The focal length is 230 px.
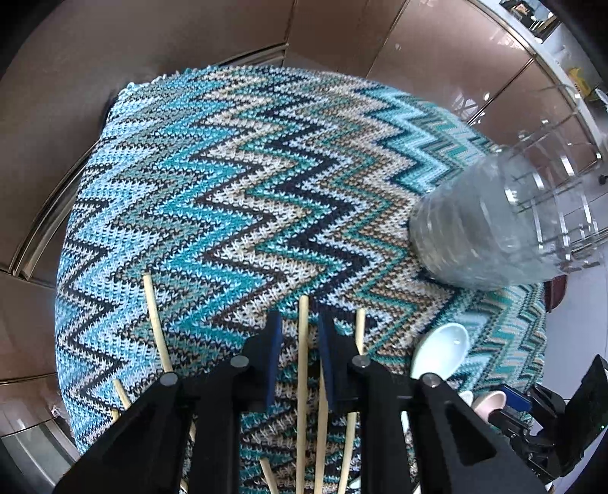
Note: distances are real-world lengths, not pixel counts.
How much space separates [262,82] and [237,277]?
186 millimetres

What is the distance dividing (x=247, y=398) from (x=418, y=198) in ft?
0.626

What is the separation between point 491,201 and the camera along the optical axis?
9.4 centimetres

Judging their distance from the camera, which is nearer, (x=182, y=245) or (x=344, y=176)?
(x=182, y=245)

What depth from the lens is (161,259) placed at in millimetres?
127

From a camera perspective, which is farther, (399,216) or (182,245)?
(399,216)

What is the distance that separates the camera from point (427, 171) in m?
0.191

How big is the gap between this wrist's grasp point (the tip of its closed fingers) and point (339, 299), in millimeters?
28

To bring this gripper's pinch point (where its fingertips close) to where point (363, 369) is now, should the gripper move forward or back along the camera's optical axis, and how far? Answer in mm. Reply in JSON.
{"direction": "back", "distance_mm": 55}

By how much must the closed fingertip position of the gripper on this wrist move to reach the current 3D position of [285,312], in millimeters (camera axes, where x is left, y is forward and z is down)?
(9, 5, -1)

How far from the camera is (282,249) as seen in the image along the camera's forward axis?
14.4 centimetres

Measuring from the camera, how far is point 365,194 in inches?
6.56

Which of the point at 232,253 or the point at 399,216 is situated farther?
the point at 399,216

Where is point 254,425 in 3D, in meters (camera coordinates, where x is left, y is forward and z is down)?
(0.029, 0.113, 0.103)

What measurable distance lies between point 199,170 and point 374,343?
0.552 ft

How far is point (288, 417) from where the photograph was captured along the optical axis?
119 millimetres

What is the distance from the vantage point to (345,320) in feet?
0.462

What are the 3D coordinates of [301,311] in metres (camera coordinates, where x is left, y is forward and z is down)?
(0.000, 0.136, 0.033)

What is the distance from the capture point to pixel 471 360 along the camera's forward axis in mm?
152

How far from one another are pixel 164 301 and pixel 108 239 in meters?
0.064

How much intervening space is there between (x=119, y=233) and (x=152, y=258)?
0.035 m

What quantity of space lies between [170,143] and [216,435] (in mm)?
187

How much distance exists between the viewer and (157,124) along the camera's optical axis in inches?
5.83

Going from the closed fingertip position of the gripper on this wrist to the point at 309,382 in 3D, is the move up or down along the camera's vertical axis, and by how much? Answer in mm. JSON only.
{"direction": "down", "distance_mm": 42}

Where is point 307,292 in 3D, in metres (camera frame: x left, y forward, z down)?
(-0.004, 0.141, 0.022)
